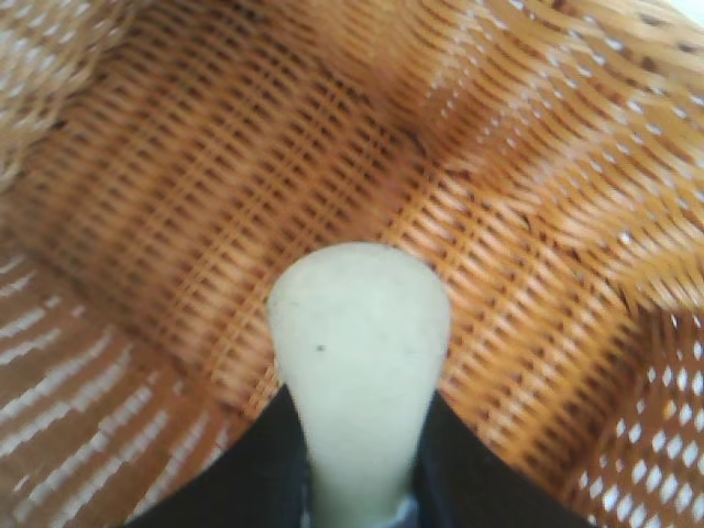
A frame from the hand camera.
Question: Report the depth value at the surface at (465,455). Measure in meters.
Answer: 0.081 m

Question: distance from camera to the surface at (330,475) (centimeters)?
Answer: 8.4 cm

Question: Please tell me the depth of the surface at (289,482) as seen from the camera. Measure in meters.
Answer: 0.073 m

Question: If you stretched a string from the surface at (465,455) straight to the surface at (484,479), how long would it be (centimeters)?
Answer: 0.6 cm

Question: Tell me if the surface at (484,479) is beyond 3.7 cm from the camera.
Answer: yes

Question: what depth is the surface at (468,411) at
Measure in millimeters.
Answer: 194 mm

